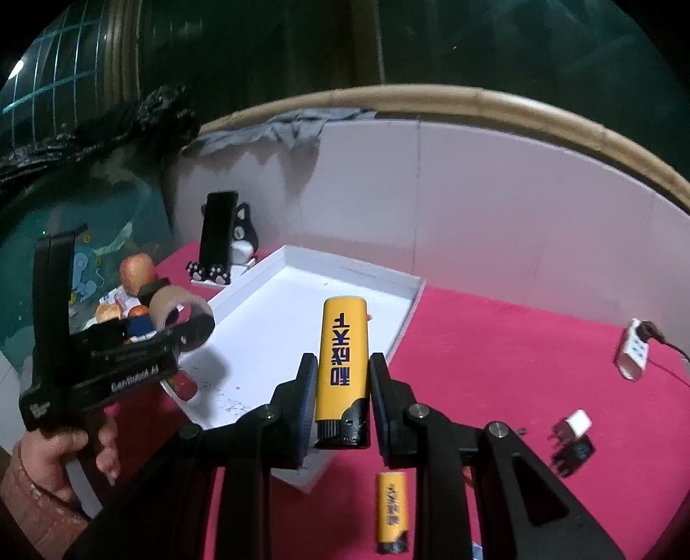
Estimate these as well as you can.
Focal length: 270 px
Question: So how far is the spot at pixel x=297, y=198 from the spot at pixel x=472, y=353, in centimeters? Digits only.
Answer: 35.8

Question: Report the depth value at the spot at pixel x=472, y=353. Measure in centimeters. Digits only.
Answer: 29.7

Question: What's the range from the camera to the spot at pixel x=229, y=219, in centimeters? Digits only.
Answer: 42.4

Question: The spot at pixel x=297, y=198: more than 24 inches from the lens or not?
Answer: no

